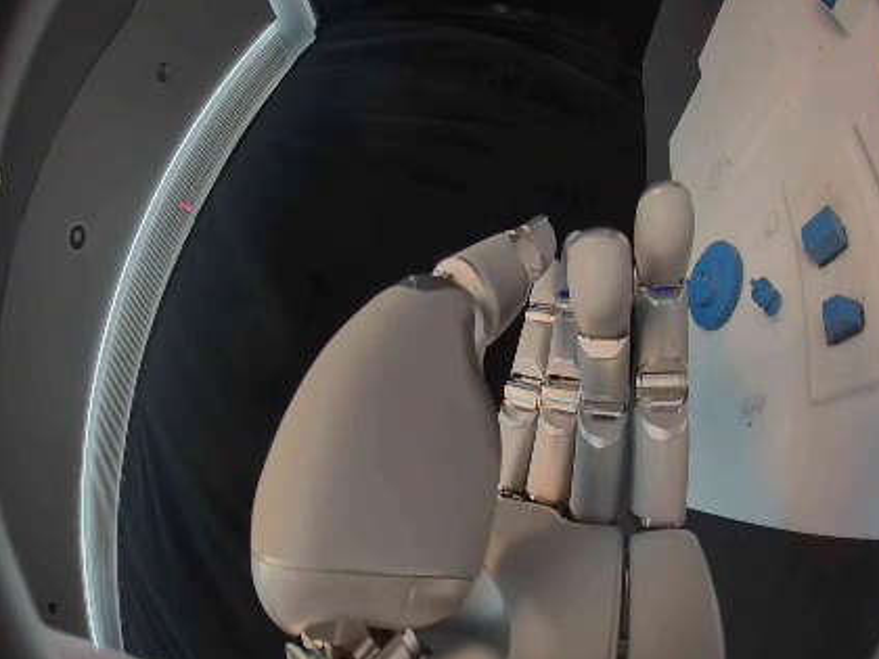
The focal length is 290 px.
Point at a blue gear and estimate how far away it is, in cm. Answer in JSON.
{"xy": [716, 279], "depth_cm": 15.9}
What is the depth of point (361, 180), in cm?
78.4
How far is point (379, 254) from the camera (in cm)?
72.3
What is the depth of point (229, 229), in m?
0.819
